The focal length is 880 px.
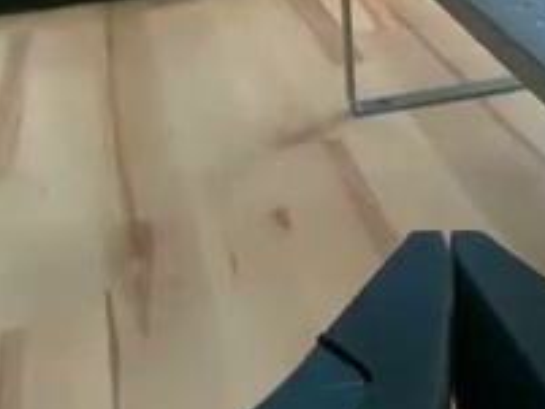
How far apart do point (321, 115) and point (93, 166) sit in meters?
0.132

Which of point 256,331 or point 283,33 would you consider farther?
point 283,33

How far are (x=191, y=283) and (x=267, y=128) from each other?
143 mm

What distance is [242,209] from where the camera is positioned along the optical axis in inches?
17.47

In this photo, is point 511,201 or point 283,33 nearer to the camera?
point 511,201

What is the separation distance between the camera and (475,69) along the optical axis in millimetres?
553

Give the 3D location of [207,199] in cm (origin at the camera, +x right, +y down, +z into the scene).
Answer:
(-3.1, -0.4, 45.5)

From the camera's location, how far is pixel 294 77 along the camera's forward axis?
572 millimetres

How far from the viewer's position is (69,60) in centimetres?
63.2

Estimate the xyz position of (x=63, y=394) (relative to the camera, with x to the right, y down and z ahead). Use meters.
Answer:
(-0.076, 0.070, 0.349)

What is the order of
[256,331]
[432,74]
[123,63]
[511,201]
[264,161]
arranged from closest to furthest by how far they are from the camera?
1. [256,331]
2. [511,201]
3. [264,161]
4. [432,74]
5. [123,63]

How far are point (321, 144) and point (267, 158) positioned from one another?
31 millimetres

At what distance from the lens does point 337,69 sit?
574mm

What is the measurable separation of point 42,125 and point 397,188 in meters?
0.227

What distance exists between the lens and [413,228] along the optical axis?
16.27 inches

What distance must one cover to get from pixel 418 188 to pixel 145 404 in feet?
0.579

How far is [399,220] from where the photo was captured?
41.9 centimetres

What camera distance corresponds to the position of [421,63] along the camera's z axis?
570 millimetres

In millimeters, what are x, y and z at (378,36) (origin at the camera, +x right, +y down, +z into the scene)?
(75, -119, 614)

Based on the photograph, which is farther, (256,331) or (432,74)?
(432,74)

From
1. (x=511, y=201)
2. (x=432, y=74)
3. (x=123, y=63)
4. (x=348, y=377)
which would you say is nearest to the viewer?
(x=348, y=377)

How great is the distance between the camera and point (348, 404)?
66 mm

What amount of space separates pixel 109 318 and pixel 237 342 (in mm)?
59
